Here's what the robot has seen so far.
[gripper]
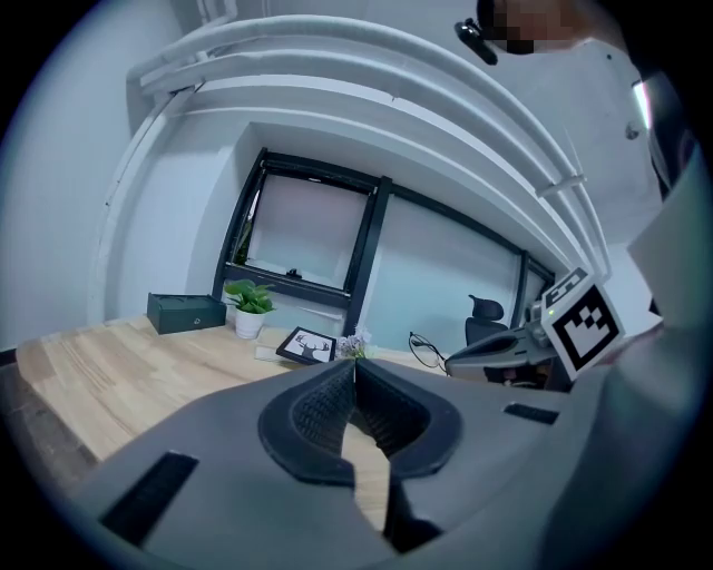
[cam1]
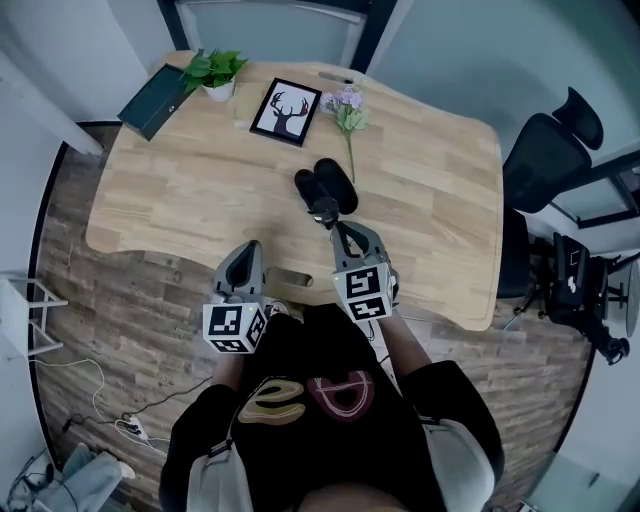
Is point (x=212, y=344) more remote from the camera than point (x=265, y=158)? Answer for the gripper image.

No.

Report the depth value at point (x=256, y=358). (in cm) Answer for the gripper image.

Around 40.7 cm.

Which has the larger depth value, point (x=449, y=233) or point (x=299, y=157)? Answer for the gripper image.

Point (x=449, y=233).

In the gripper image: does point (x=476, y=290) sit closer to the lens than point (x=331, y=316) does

No.

